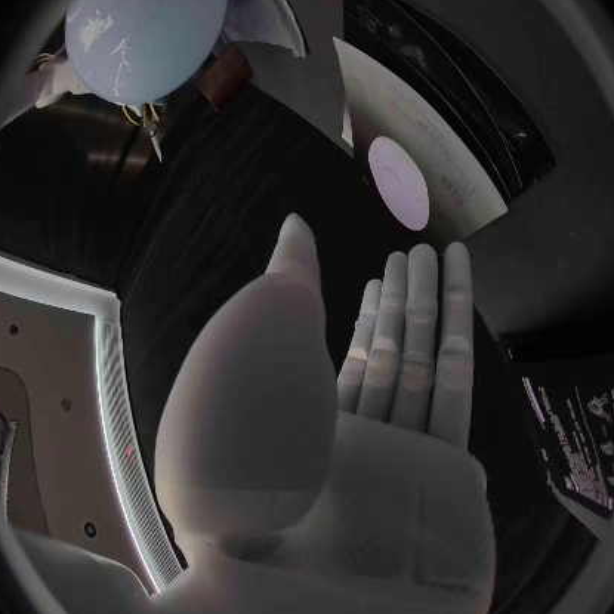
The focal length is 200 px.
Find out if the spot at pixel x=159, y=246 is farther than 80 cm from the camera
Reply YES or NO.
YES.
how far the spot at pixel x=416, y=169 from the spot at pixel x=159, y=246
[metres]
1.383
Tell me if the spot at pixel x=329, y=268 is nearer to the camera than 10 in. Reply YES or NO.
NO.
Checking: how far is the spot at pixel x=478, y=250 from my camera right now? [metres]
0.126
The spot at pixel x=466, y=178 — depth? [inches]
3.4
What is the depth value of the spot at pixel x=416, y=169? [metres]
0.126
